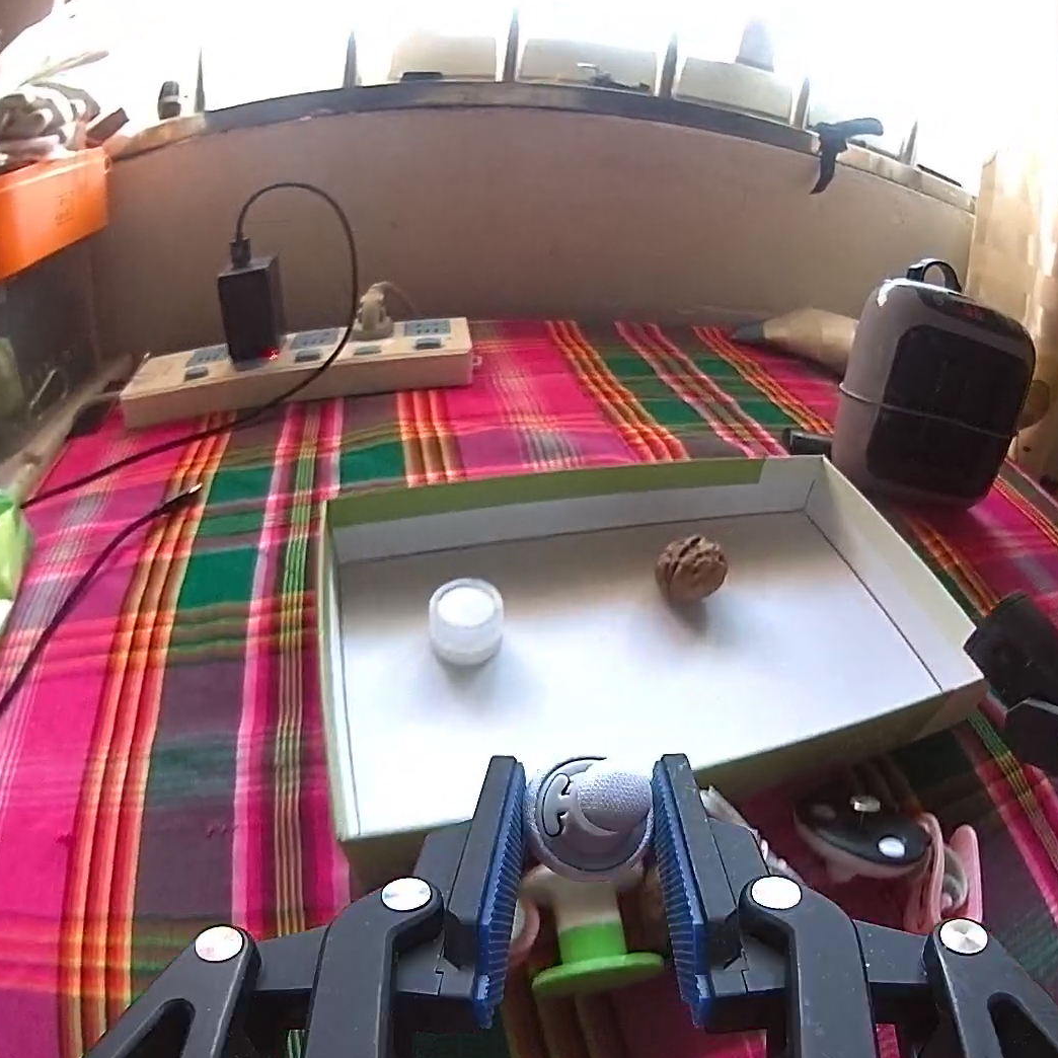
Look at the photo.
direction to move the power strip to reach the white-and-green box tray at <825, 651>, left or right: right
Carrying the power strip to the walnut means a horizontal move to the right in the frame.
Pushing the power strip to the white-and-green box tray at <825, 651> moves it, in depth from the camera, closer
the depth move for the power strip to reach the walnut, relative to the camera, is closer
